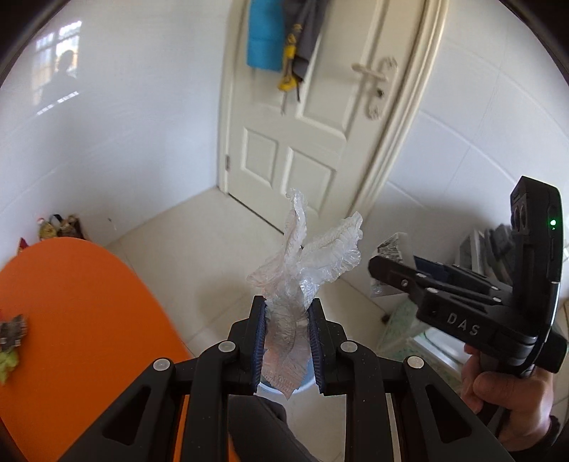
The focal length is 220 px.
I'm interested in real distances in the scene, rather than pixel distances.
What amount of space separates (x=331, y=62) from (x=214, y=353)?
97.8 centimetres

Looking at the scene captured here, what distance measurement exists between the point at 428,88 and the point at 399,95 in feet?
0.378

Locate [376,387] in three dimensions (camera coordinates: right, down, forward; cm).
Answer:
(2.7, 4.3, 5.3)

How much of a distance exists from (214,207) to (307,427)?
4.286 feet

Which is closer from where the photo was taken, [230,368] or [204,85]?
[230,368]

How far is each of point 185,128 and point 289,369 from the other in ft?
4.229

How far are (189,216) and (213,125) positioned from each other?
579 mm

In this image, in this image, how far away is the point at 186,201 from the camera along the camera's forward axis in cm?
136.8

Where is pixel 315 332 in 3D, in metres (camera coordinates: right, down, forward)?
(0.012, 0.036, 0.087)

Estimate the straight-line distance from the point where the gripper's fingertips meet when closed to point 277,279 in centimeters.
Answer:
2.0

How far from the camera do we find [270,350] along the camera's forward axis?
11.6 centimetres

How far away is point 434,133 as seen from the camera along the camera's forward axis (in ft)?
1.897

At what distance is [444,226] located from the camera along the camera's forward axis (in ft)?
2.370

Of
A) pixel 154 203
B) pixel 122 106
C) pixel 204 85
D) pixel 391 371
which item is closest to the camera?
pixel 391 371

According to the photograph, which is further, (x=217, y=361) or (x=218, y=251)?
(x=218, y=251)

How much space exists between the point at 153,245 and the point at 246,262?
1.759 ft

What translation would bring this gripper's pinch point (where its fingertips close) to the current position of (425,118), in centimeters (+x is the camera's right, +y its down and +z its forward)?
(47.6, -46.6, 44.0)

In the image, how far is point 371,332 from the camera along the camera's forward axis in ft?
3.343

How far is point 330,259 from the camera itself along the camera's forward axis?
12.1 centimetres

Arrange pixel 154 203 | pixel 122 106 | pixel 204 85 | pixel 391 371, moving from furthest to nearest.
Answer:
pixel 154 203 → pixel 204 85 → pixel 122 106 → pixel 391 371

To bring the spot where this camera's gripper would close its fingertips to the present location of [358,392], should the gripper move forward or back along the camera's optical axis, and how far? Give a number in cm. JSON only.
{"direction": "back", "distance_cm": 7.8}

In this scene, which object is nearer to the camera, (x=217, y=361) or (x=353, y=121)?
(x=217, y=361)

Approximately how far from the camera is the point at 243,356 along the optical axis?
0.074 meters

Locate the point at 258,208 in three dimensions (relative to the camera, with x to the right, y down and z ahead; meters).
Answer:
(-0.181, -0.231, 1.430)

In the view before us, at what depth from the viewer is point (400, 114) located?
0.620 meters

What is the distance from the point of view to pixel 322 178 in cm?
101.6

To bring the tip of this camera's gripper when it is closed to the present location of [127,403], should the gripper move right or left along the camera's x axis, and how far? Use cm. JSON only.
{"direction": "left", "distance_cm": 4.8}
